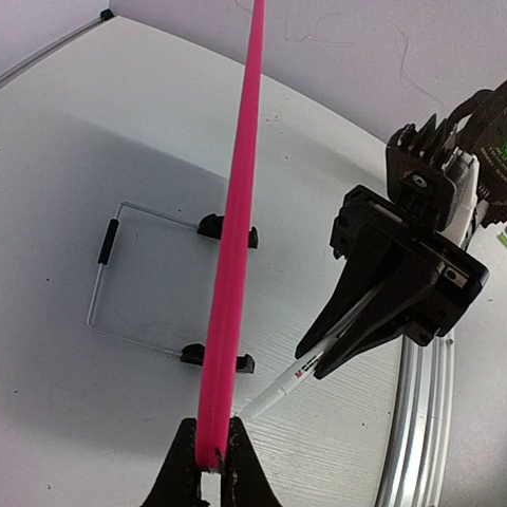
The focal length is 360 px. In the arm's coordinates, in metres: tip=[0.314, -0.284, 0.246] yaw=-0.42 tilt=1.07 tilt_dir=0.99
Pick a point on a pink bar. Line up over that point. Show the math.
Pink bar: pixel (218, 382)
Going straight down, the gripper lands at: (141, 450)
Offset right in the image ≈ -0.009 m (measured parallel to the ground, though from here the point appears right of the landing spot)
Offset up in the image ≈ 0.006 m
Image right, in the arm's axes = (cos(yaw), sin(yaw)) = (cos(-0.42), sin(-0.42)) = (0.913, -0.408)
Image up, in the arm's axes = (-sin(yaw), cos(yaw)) = (0.408, 0.913)
Move = offset right × image right + offset up × image up = -0.009 × (0.913, -0.408) + 0.006 × (0.408, 0.913) = (-0.006, 0.009) m
Target = tip + move = (0.314, -0.284) + (-0.006, 0.009) = (0.308, -0.275) m
Length of the move = √((-0.006)² + 0.009²) = 0.011 m
Lined up to begin with (within 0.02 m)? 0.011 < 0.02, so yes
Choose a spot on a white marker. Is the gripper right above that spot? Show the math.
White marker: pixel (302, 369)
Going straight down, the gripper lands at: (141, 450)
Offset right in the image ≈ 0.059 m
Offset up in the image ≈ 0.034 m
Image right, in the arm's axes = (cos(yaw), sin(yaw)) = (cos(-0.42), sin(-0.42)) = (0.913, -0.408)
Image up, in the arm's axes = (-sin(yaw), cos(yaw)) = (0.408, 0.913)
Move = offset right × image right + offset up × image up = 0.059 × (0.913, -0.408) + 0.034 × (0.408, 0.913) = (0.068, 0.007) m
Target = tip + move = (0.314, -0.284) + (0.068, 0.007) = (0.382, -0.277) m
Length of the move = √(0.068² + 0.007²) = 0.068 m
Lined up (within 0.02 m)? 0.068 ≥ 0.02, so no
